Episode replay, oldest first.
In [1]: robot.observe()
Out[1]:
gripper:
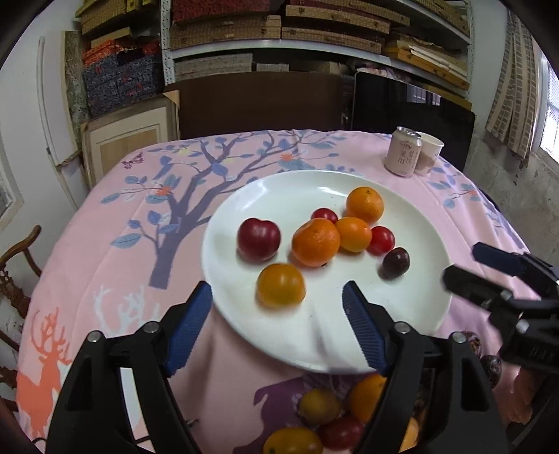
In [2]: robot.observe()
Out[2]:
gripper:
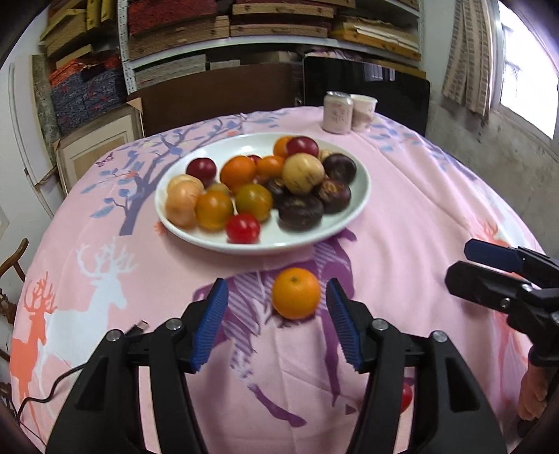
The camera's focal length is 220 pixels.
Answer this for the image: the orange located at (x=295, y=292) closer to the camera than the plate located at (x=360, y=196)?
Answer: yes
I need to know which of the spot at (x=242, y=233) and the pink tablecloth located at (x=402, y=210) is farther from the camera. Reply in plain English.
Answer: The pink tablecloth located at (x=402, y=210) is deeper.
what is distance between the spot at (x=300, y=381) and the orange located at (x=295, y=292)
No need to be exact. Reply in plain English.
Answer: Straight line: 64 mm.
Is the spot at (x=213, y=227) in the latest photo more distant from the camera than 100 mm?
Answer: yes
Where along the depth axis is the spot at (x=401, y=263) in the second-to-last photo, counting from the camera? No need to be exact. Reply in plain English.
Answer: Estimated at 176 mm.
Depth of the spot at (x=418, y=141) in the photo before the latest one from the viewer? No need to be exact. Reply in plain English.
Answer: Close to 317 mm.
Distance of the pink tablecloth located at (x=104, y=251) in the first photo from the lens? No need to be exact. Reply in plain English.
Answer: Depth: 210 mm.
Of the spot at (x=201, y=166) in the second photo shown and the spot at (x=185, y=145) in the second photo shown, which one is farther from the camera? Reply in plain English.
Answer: My answer is the spot at (x=185, y=145) in the second photo shown.
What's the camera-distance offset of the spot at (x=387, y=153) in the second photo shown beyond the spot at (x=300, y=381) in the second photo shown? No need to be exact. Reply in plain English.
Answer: Depth difference is 239 mm.
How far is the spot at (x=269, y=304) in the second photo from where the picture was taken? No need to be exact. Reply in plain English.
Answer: 163 mm or so.
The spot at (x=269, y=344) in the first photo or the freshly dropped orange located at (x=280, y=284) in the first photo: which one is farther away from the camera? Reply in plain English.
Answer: The farther one is the freshly dropped orange located at (x=280, y=284) in the first photo.
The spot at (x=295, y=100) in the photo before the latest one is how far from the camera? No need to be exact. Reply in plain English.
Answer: 912 mm or so.
